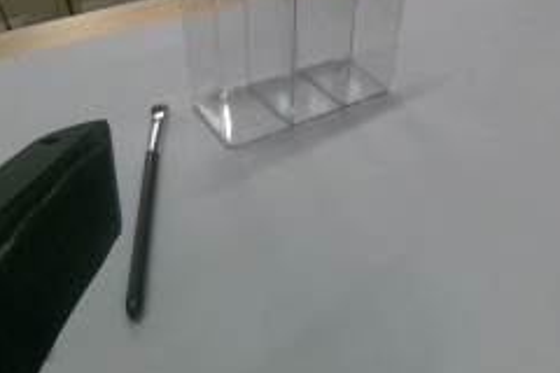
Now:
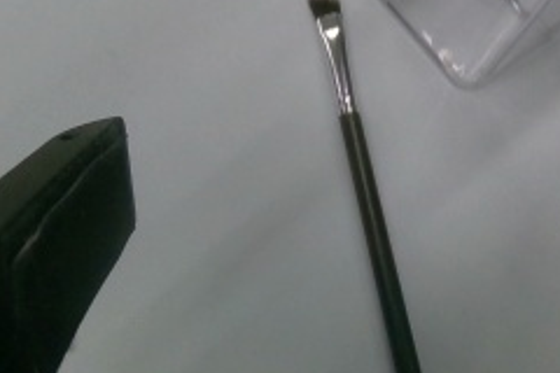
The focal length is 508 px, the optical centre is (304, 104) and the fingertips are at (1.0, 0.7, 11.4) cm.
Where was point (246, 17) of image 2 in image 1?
[110, 114]
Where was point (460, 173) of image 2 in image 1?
[214, 187]
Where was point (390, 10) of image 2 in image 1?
[199, 116]
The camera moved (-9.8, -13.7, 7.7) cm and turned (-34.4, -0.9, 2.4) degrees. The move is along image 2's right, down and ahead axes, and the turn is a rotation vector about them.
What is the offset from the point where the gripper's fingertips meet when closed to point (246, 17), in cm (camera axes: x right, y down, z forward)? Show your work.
Match in image 1: (110, 114)
Lens distortion: small
Without the rotation = (110, 114) rotated by (34.4, 0.9, -2.4) degrees = (77, -217)
Shift in y = -217 - 17 = -234 px
Pixels from centre = -217 - 104 = -321 px
Depth = (focal length × move down - pixels from centre × move ahead) / shift = (508 × (-13.7) - (-321) × 7.7) / (-234) = (-6959.6 - (-2471.7)) / (-234) = -4487.9 / (-234) = 19.2 cm
Right of the camera = (x - centre x) × depth / focal length = (246 - 304) × 19.2 / 508 = -2.2 cm
Down from the camera = (y - centre y) × depth / focal length = (17 - 104) × 19.2 / 508 = -3.3 cm
From the fingertips = (right, down, depth) - fingertips = (-2.2, -3.3, 19.2) - (1.0, 0.7, 11.4) = (-3.2, -4.0, 7.8) cm
Between the fingers? no
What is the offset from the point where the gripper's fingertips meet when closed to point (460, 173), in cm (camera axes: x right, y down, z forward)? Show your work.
Match in image 1: (214, 187)
Lens distortion: small
Without the rotation = (214, 187) rotated by (34.4, 0.9, -2.4) degrees = (212, -130)
Shift in y = -130 - 173 = -303 px
Pixels from centre = -130 - 104 = -234 px
Depth = (focal length × move down - pixels from centre × move ahead) / shift = (508 × (-13.7) - (-234) × 7.7) / (-303) = (-6959.6 - (-1801.8)) / (-303) = -5157.8 / (-303) = 17.0 cm
Right of the camera = (x - centre x) × depth / focal length = (460 - 304) × 17.0 / 508 = 5.2 cm
Down from the camera = (y - centre y) × depth / focal length = (173 - 104) × 17.0 / 508 = 2.3 cm
From the fingertips = (right, down, depth) - fingertips = (5.2, 2.3, 17.0) - (1.0, 0.7, 11.4) = (4.2, 1.6, 5.6) cm
Between the fingers? no
